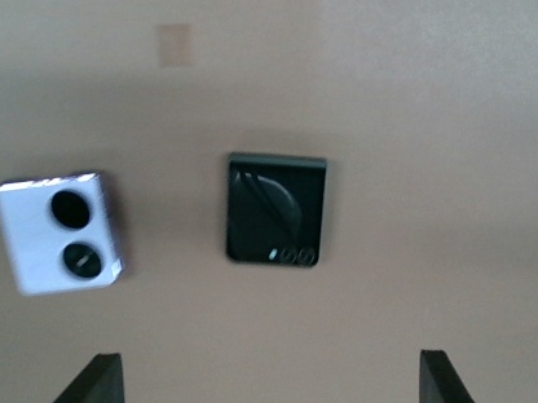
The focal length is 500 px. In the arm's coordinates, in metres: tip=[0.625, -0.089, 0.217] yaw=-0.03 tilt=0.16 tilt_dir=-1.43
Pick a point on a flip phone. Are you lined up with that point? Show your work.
Flip phone: at (277, 209)
Spot straight below the gripper: (282, 187)
Error right in the picture ≈ -0.004 m
Error up in the picture ≈ -0.018 m
Picture right, in the arm's axes = (cos(yaw), sin(yaw)) = (cos(-0.03), sin(-0.03)) = (1.000, -0.030)
Picture up, in the arm's axes = (-sin(yaw), cos(yaw)) = (0.030, 1.000)
Move = error right × picture right + error up × picture up = -0.004 × (1.000, -0.030) + (-0.018) × (0.030, 1.000) = (-0.005, -0.018) m
Goal = tip + move = (0.625, -0.089) + (-0.005, -0.018) = (0.620, -0.107) m
Distance to move = √((-0.005)² + (-0.018)²) = 0.019 m
Lined up (within 0.02 m)? 0.019 < 0.02, so yes
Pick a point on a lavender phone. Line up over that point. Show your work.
Lavender phone: at (60, 231)
Spot straight below the gripper: (282, 187)
Error right in the picture ≈ -0.164 m
Error up in the picture ≈ -0.028 m
Picture right, in the arm's axes = (cos(yaw), sin(yaw)) = (cos(-0.03), sin(-0.03)) = (1.000, -0.030)
Picture up, in the arm's axes = (-sin(yaw), cos(yaw)) = (0.030, 1.000)
Move = error right × picture right + error up × picture up = -0.164 × (1.000, -0.030) + (-0.028) × (0.030, 1.000) = (-0.165, -0.023) m
Goal = tip + move = (0.625, -0.089) + (-0.165, -0.023) = (0.460, -0.112) m
Distance to move = √((-0.165)² + (-0.023)²) = 0.167 m
Lined up already (within 0.02 m)? 0.167 ≥ 0.02, so no
